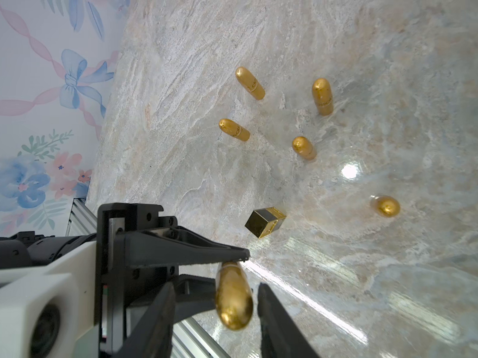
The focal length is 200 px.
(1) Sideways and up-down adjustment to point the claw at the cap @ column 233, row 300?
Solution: Right: 6mm, then down: 3mm.
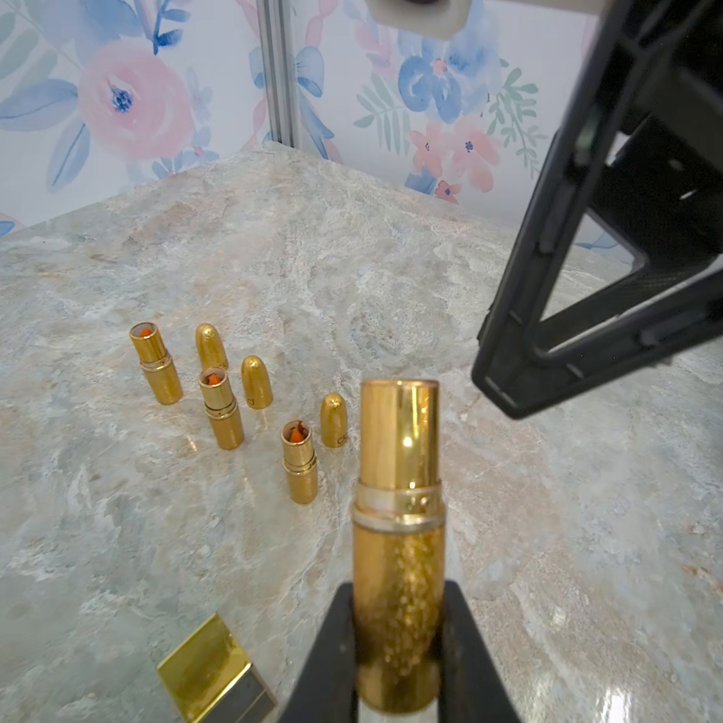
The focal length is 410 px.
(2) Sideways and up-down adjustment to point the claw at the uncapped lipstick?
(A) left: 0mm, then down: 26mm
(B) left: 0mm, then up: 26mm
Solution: (B) left: 0mm, then up: 26mm
